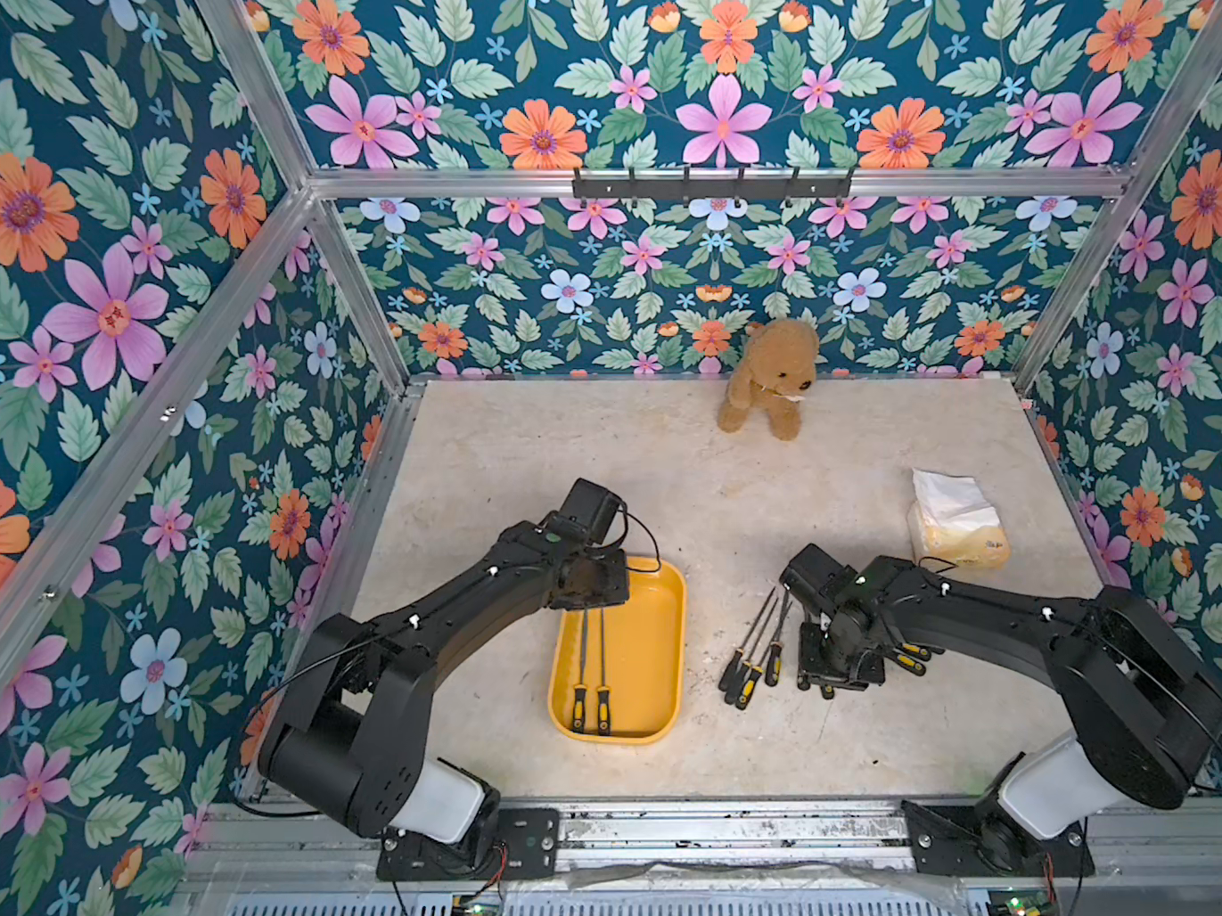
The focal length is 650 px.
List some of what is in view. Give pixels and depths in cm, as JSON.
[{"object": "brown teddy bear", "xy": [775, 373], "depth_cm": 101.8}]
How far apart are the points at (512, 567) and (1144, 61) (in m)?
1.003
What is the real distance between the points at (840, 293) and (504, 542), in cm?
75.2
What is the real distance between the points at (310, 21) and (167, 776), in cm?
89.7
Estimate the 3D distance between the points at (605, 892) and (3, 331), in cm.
79.2
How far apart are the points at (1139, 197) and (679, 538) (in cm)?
84.6
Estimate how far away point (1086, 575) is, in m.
0.983
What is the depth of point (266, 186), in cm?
89.5
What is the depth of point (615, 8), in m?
0.784
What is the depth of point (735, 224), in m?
1.029
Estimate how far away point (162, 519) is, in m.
0.724
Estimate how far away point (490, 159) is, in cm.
93.9
